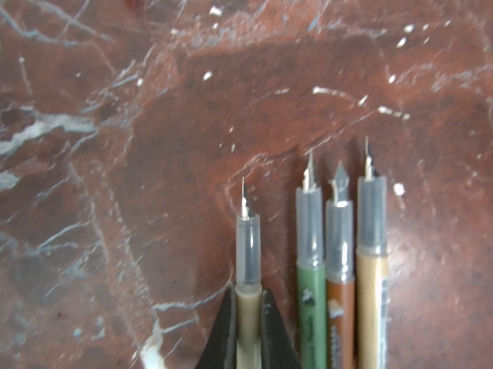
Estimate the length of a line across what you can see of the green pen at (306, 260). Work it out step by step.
Physical span ≈ 1.1 cm
Edges: (296, 261), (323, 260)
Span in the image = √((323 - 296)² + (261 - 260)²) = 27 px
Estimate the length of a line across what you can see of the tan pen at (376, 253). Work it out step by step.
Physical span ≈ 1.3 cm
Edges: (356, 253), (387, 253)
Span in the image = 387 - 356 = 31 px
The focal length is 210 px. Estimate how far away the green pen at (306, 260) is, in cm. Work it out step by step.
Distance from the camera = focal length × physical span / span in the image = 210 × 1.1 / 27 = 8.6 cm
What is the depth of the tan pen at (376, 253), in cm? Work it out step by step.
Distance from the camera = focal length × physical span / span in the image = 210 × 1.3 / 31 = 8.8 cm
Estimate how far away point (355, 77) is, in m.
0.09
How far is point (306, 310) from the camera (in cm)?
8.9
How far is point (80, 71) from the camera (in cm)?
9.4
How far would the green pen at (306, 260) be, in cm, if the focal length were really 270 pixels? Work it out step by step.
Distance from the camera = focal length × physical span / span in the image = 270 × 1.1 / 27 = 11.0 cm
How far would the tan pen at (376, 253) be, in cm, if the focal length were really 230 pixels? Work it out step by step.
Distance from the camera = focal length × physical span / span in the image = 230 × 1.3 / 31 = 9.6 cm
